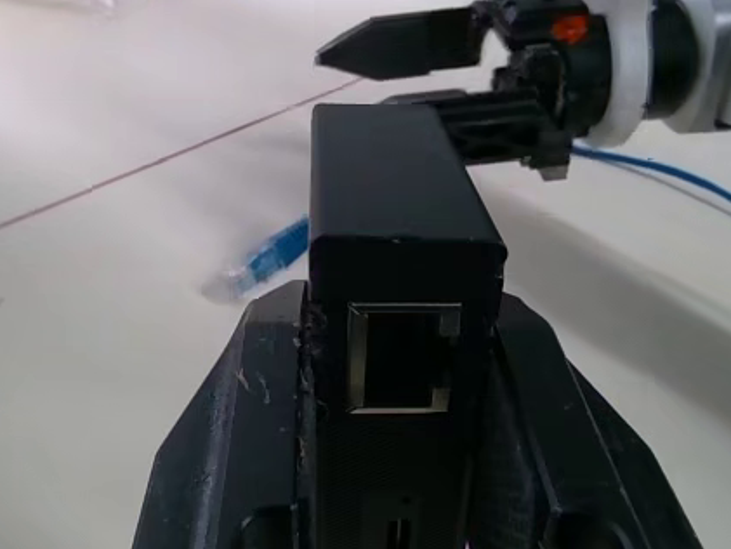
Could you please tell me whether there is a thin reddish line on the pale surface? Yes, there is.
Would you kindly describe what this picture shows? A robot gripper holds a black device with a square port facing the camera, while another gripper and a blue cable with a clear plug appear behind it over a pale surface.
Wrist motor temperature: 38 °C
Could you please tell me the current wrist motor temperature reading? It is 38 °C.
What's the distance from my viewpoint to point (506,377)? 74 mm.
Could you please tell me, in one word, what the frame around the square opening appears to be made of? Metal
